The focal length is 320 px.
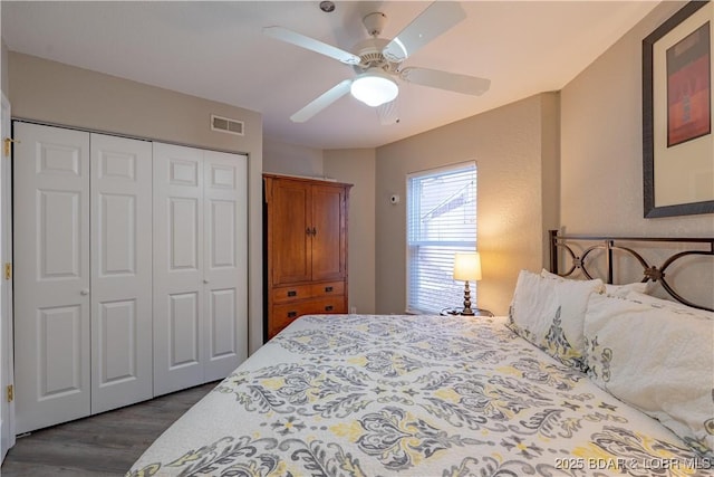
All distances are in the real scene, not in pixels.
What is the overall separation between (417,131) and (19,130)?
10.5 feet

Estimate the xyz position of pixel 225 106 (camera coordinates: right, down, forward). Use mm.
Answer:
(-1156, -1161, 2824)

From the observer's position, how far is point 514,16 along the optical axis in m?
1.65

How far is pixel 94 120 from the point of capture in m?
2.27

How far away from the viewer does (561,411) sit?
104cm

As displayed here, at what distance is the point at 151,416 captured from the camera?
234cm

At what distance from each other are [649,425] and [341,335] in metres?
1.30

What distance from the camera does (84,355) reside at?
2268mm

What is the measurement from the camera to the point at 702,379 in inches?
34.5

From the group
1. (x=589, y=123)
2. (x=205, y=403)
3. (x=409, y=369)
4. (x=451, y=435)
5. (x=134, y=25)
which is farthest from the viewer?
(x=589, y=123)

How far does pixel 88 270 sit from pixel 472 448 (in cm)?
265

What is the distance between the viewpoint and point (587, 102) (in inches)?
85.4

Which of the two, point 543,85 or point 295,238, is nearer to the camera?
point 543,85

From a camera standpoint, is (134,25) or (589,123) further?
(589,123)

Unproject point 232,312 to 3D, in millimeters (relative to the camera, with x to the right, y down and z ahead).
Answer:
(-1137, 673, 2926)

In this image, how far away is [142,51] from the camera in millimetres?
2014

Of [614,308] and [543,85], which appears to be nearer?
[614,308]

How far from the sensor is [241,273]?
9.72ft

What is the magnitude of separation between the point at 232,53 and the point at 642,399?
2.57m

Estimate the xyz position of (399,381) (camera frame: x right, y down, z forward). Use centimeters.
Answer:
(17, 56, 125)

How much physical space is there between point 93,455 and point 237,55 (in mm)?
2602

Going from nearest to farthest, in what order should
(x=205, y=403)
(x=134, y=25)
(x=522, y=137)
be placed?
(x=205, y=403) < (x=134, y=25) < (x=522, y=137)

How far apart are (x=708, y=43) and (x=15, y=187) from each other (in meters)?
3.71
